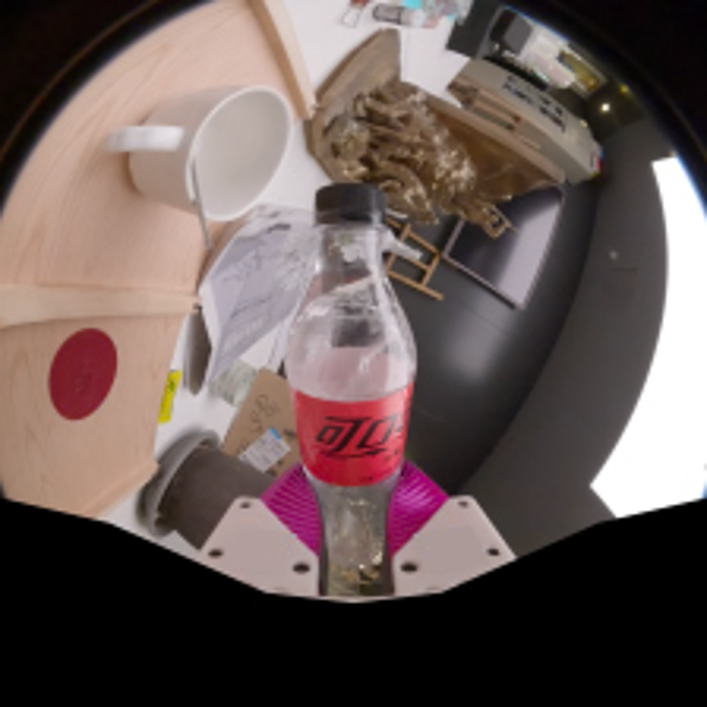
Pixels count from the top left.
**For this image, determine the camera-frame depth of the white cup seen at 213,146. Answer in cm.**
It's about 14 centimetres away.

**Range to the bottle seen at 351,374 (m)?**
About 0.09 metres.

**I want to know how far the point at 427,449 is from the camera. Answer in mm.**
Its depth is about 2547 millimetres.

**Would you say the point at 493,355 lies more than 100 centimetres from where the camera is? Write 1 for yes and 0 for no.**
1

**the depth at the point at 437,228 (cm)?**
It's roughly 212 centimetres from the lens.

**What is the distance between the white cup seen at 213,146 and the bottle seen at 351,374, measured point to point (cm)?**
About 20 centimetres, straight-line.

